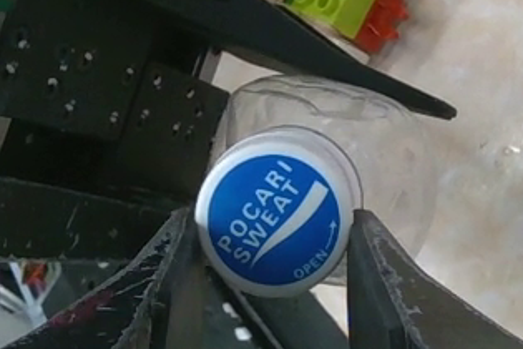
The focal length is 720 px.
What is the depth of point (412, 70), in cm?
35.9
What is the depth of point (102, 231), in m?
0.19
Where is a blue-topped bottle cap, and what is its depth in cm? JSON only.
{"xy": [276, 213], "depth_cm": 12.9}
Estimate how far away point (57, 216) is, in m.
0.18
